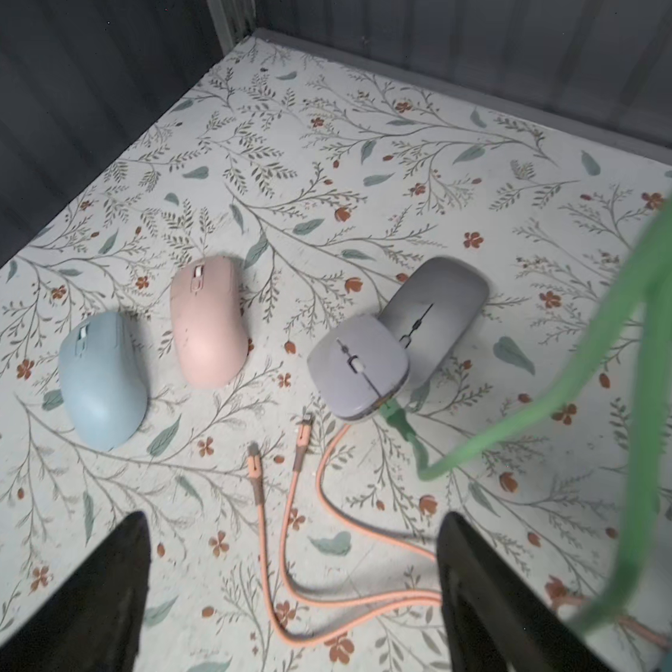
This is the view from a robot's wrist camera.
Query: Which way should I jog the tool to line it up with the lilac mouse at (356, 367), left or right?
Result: Right
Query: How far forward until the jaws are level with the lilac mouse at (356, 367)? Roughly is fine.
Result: 16 cm
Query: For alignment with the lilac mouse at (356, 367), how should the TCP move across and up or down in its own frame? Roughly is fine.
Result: Right 4 cm / down 7 cm
